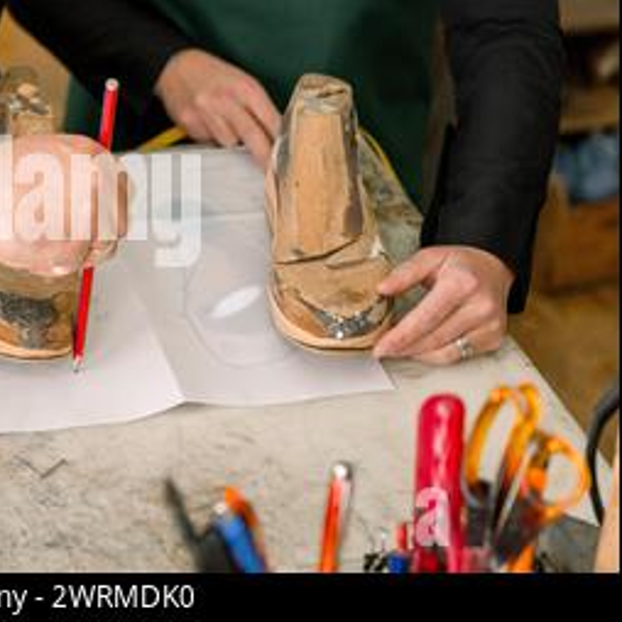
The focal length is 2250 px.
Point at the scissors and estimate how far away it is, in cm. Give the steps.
Pixel: (515, 483)
Edges: (505, 569), (530, 385)
Size in pixels = sqrt((530 - 505)^2 + (569 - 385)^2) = 186 px
Real size: about 8.8 cm
Distance = focal length * real size / size in pixels = 2250 * 8.8 / 186 = 106.5 cm
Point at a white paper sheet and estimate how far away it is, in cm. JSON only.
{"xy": [155, 329], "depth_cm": 139.6}
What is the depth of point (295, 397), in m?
1.349
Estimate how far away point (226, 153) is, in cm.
159.8
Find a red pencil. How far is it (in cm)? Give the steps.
Pixel: (89, 270)
Edges: (77, 370), (113, 79)
Size in pixels = sqrt((113 - 77)^2 + (370 - 79)^2) = 293 px
Real size: about 16.6 cm
Distance = focal length * real size / size in pixels = 2250 * 16.6 / 293 = 127.5 cm
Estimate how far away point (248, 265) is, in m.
1.460
